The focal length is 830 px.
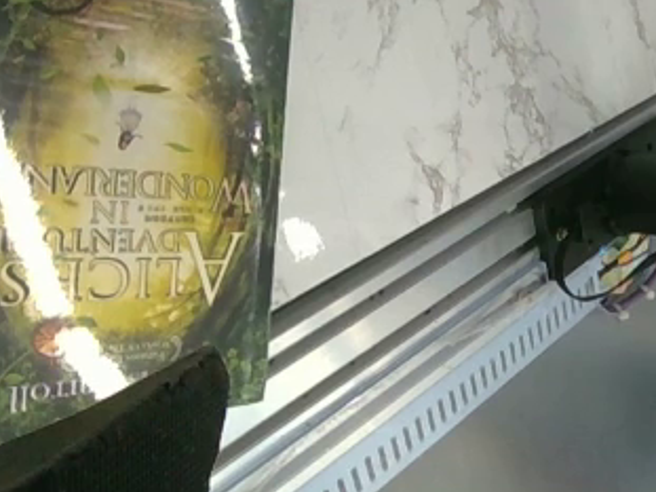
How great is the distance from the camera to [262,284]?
416 mm

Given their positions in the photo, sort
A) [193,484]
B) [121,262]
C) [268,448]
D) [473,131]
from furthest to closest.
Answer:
[473,131], [268,448], [121,262], [193,484]

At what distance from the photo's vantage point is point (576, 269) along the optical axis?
0.600 meters

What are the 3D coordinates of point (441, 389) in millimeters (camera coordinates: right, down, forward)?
(74, 93, 530)

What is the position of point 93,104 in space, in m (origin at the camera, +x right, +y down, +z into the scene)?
(-0.092, -0.057, 0.353)

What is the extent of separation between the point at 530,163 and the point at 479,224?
0.065 metres

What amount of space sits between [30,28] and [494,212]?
311 millimetres

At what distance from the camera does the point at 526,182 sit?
1.845ft

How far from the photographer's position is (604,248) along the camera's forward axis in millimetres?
624

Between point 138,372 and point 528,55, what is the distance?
0.329m

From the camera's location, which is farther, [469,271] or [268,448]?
[469,271]

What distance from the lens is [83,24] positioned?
13.62 inches

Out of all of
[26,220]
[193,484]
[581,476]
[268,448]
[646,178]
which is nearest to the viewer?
[193,484]

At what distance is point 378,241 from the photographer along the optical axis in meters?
0.482

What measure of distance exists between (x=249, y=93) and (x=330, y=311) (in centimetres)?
13.2

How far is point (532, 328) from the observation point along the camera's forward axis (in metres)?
0.584

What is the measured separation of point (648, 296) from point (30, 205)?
1.674ft

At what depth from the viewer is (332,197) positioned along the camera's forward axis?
1.495ft

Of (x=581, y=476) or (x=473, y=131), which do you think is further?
(x=581, y=476)

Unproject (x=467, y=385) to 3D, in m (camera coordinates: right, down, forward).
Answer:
(0.093, 0.093, 0.546)

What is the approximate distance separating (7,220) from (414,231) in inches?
9.32

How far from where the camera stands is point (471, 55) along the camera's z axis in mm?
511

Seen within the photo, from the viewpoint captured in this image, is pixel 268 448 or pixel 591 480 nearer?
pixel 268 448
